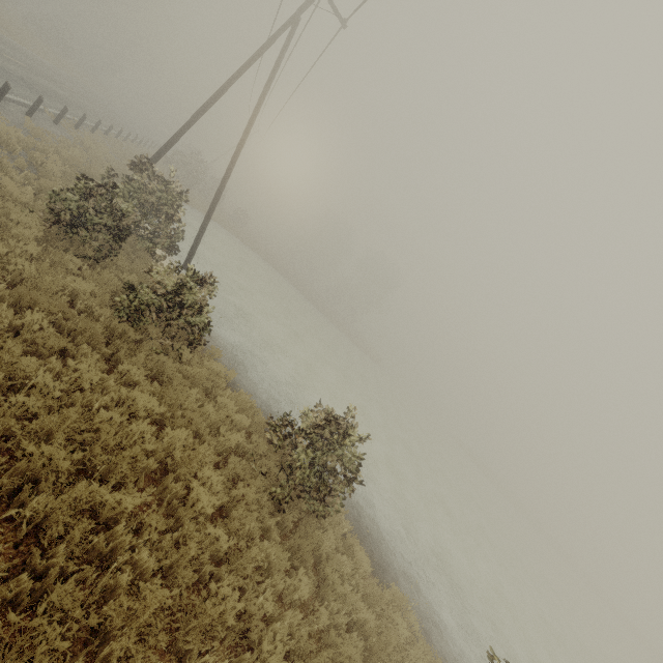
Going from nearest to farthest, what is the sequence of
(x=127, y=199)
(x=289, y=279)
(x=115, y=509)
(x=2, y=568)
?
(x=2, y=568)
(x=115, y=509)
(x=127, y=199)
(x=289, y=279)

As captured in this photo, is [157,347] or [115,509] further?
[157,347]

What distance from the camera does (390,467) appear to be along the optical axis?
698 inches

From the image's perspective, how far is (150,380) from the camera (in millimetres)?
7465

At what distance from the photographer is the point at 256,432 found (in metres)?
9.36

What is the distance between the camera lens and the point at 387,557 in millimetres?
9797

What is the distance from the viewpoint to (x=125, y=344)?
23.1ft

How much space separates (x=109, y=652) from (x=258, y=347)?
12475 mm

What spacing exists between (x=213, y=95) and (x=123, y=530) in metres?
15.1

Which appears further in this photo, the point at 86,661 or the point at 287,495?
the point at 287,495

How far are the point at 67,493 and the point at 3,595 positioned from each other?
0.94m

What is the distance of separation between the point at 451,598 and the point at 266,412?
887 centimetres

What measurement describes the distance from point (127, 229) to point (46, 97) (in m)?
16.5

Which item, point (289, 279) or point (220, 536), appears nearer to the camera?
point (220, 536)

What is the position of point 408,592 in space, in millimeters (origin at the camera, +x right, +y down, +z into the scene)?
(2154, 7270, 9250)

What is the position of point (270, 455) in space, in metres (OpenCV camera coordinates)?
(-1.48, 3.03, 8.12)

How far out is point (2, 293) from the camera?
18.9ft

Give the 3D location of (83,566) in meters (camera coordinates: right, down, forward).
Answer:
(-2.83, 2.68, 3.79)

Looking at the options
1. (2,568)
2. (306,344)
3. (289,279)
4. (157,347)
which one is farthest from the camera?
(289,279)

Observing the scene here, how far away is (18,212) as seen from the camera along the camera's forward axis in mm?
7637
